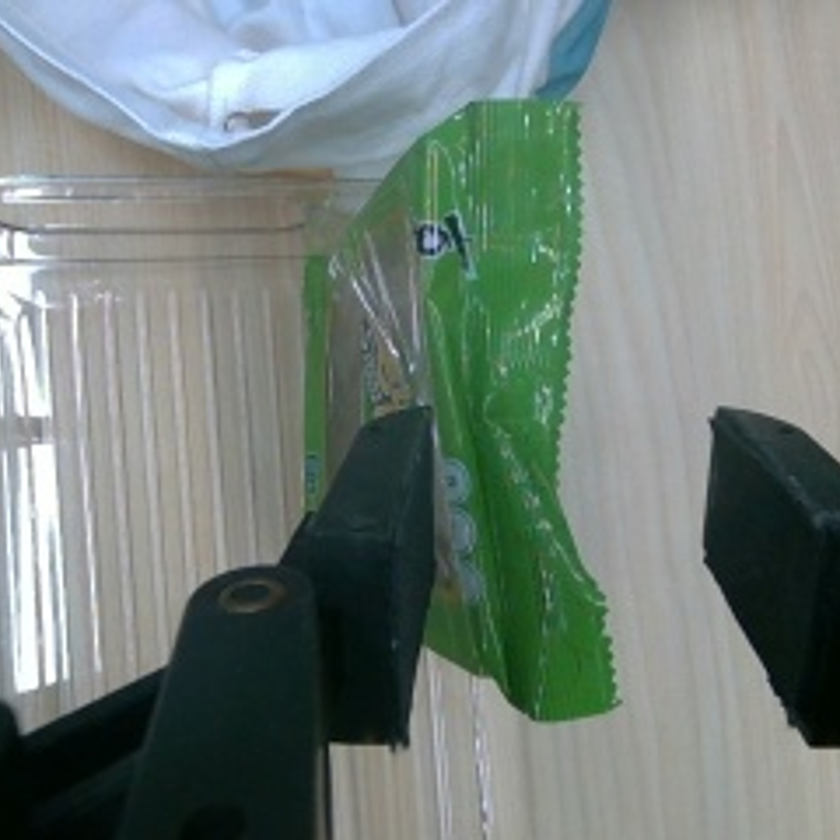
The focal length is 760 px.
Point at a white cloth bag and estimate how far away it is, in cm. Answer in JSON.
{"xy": [243, 82], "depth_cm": 19.9}
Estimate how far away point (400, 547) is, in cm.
7.4
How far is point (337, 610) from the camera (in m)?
0.072
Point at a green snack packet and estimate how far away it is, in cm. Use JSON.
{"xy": [442, 285], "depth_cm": 14.6}
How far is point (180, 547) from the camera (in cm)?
25.8
